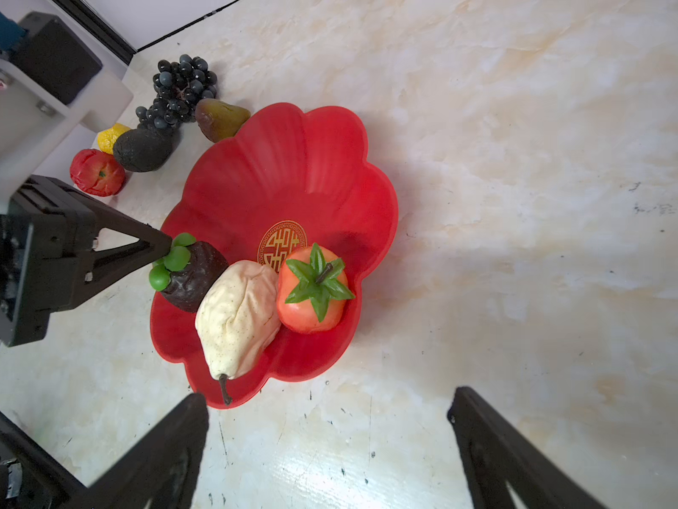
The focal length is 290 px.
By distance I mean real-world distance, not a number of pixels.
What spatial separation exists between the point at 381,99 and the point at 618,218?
0.216 m

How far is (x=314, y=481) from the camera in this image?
215 mm

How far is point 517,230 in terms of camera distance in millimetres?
208

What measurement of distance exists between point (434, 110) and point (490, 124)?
2.01 inches

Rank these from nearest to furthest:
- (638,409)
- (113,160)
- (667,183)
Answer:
(638,409) < (667,183) < (113,160)

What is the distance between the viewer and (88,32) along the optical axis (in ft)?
2.009

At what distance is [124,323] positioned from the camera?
1.190ft

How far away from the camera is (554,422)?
17.1 cm

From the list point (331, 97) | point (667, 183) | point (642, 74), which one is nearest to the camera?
point (667, 183)

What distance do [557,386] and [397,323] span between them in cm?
10.0

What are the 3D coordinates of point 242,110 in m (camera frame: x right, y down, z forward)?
(-0.131, -0.182, 0.377)

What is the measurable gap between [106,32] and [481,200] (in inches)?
34.69

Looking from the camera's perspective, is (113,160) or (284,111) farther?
(113,160)

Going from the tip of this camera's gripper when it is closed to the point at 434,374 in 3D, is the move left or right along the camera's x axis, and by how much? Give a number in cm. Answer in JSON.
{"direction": "right", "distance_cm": 6.9}

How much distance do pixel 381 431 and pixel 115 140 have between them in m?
0.503

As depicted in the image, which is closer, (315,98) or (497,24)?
(497,24)

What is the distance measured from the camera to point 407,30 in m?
0.308

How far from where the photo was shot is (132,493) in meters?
0.062

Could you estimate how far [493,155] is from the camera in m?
0.230

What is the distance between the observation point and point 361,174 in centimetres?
22.5

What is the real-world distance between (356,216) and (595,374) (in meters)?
0.179

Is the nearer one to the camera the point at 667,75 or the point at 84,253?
the point at 84,253

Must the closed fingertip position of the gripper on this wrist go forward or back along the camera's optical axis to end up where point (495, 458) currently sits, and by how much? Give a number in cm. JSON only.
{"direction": "back", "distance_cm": 1.8}

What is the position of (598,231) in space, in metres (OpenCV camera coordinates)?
(0.167, -0.014, 0.189)

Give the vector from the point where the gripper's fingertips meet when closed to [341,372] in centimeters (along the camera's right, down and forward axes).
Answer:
(0.4, 4.0, 13.3)

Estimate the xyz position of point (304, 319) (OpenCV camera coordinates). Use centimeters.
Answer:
(-2.3, 4.0, 19.1)

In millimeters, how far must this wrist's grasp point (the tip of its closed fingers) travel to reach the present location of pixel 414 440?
133
